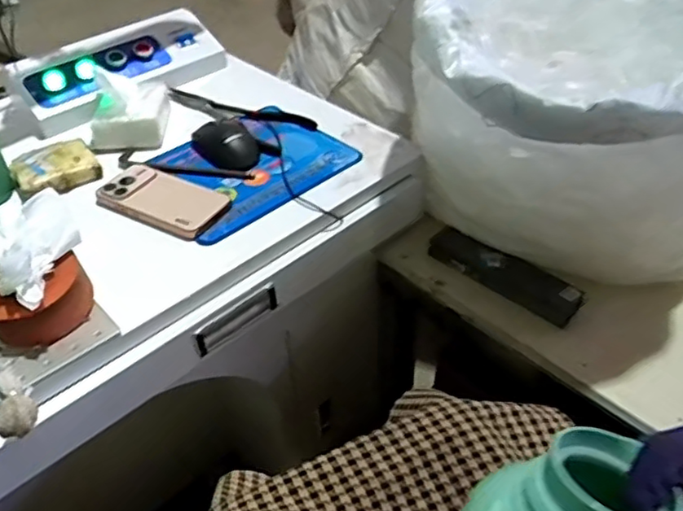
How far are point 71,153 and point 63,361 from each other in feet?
1.053

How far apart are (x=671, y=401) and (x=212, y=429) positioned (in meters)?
0.832

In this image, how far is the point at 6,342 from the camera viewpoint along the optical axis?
0.584 metres

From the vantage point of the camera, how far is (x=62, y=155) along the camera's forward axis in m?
0.774

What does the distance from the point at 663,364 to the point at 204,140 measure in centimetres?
60.7

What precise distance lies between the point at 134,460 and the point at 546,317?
2.760ft

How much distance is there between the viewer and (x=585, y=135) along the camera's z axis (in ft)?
1.739

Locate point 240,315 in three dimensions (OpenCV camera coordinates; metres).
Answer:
(-0.113, 0.066, 0.681)

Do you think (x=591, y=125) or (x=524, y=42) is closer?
(x=591, y=125)

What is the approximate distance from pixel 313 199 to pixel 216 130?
0.177 m

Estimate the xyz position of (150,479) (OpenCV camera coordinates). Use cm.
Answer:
(-36.7, 43.2, 118.0)

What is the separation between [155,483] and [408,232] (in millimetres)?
735

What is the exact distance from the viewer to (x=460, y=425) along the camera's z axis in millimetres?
569

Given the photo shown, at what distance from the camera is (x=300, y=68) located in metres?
1.215

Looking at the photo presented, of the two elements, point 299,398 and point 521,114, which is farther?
point 299,398

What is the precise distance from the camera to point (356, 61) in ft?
3.597

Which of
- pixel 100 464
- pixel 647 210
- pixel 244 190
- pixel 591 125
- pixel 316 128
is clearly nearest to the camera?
pixel 591 125

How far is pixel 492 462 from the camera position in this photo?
543 millimetres

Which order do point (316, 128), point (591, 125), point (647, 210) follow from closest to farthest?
point (591, 125) < point (647, 210) < point (316, 128)

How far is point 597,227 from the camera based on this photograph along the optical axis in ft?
2.140

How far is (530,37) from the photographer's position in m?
0.634

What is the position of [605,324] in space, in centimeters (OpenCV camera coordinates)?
(31.0, 8.1, 72.2)

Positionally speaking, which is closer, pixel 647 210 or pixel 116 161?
pixel 647 210
